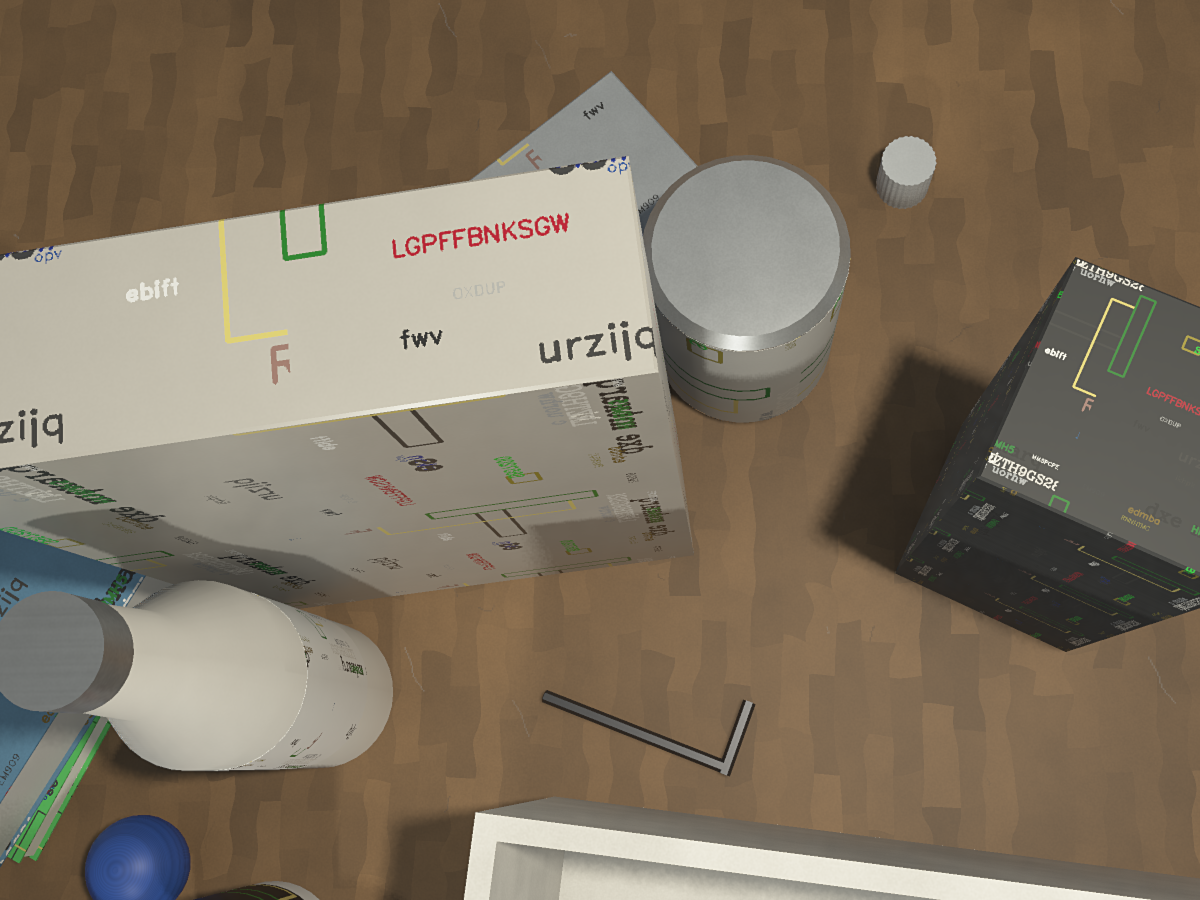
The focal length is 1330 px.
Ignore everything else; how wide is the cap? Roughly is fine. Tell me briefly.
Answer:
2 centimeters, roughly.
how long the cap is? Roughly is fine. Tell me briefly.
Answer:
I'd say 3 centimeters.
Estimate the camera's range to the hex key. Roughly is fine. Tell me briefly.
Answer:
Looks like 53 centimeters.
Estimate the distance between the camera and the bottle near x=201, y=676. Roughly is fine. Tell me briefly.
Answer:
39 centimeters.
